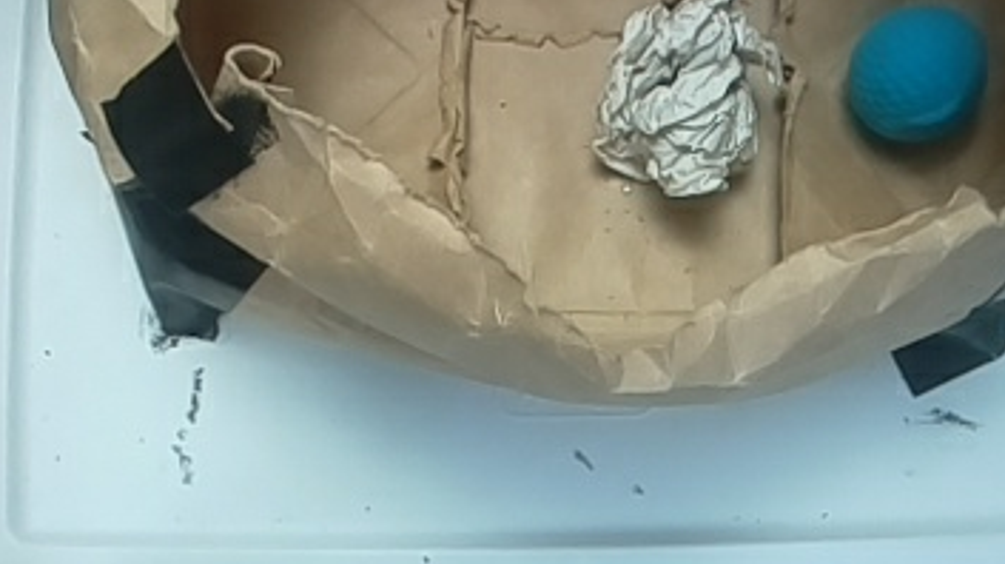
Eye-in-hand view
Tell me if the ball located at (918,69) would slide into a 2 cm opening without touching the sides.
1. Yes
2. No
2. No
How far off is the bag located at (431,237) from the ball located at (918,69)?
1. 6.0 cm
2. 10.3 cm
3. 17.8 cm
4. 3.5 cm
3. 17.8 cm
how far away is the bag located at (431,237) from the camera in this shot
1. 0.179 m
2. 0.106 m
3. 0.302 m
1. 0.179 m
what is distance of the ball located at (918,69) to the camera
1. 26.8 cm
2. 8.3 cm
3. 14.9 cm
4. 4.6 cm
1. 26.8 cm
